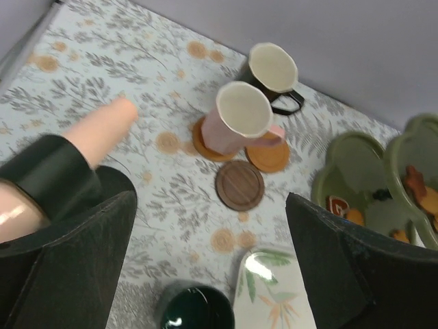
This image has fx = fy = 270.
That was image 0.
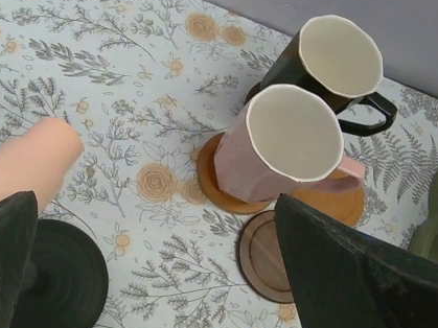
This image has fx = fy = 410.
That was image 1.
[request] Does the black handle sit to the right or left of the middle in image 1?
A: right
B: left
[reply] A: right
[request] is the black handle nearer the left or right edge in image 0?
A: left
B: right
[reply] B: right
